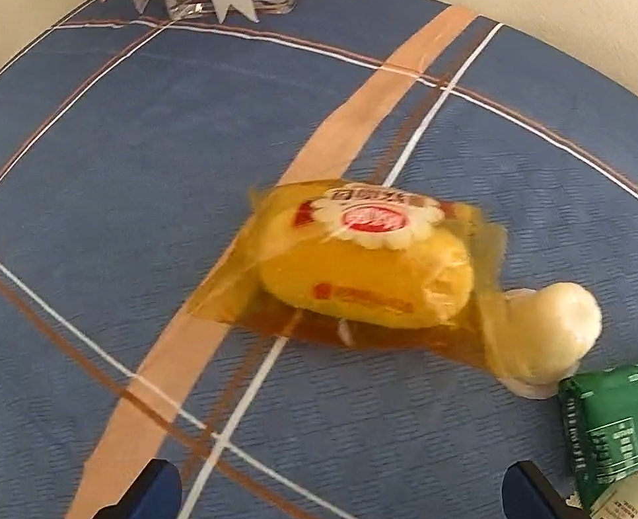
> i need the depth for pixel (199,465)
12.8 centimeters
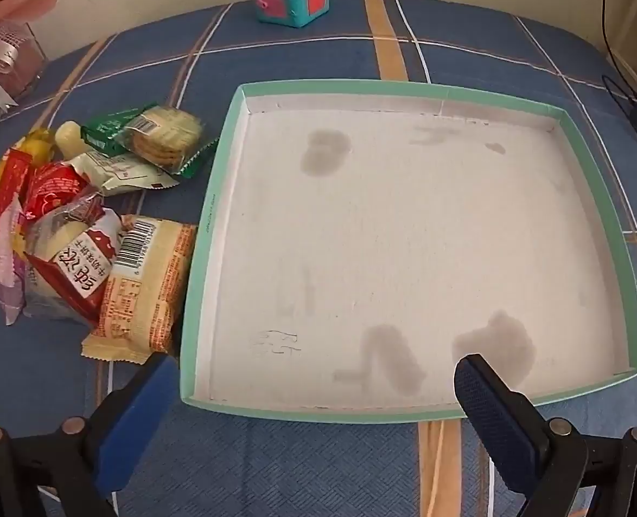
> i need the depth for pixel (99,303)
16.1 centimeters
